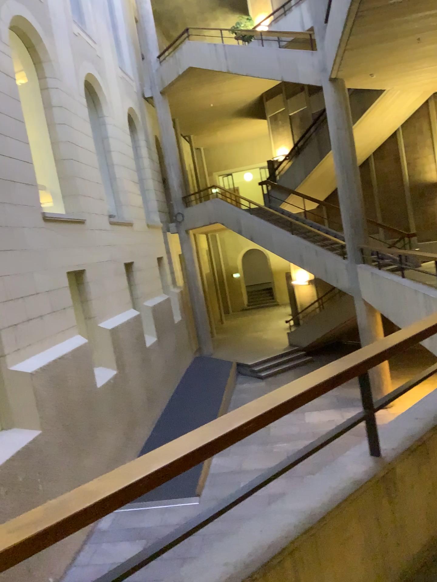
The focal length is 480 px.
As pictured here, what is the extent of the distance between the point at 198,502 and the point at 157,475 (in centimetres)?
25

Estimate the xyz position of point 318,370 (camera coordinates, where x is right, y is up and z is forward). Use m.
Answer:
(0.38, -0.33, 1.84)

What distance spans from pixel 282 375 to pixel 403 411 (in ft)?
2.85

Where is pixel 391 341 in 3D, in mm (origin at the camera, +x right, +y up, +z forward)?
(760, -247, 2115)

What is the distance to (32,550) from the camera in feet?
3.55

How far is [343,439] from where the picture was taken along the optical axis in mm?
2033

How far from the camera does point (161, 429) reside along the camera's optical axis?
150 cm

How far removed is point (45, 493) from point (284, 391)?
2.74ft

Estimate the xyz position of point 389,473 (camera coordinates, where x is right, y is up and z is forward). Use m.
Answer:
(0.71, -0.78, 1.99)

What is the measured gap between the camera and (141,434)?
147 centimetres

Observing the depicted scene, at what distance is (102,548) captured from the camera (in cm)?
129

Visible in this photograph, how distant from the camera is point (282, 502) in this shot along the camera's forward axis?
5.94 feet

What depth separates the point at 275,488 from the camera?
1.85 metres

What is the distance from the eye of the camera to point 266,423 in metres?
1.60

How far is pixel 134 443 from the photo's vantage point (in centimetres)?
142

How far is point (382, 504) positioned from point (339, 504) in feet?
0.91
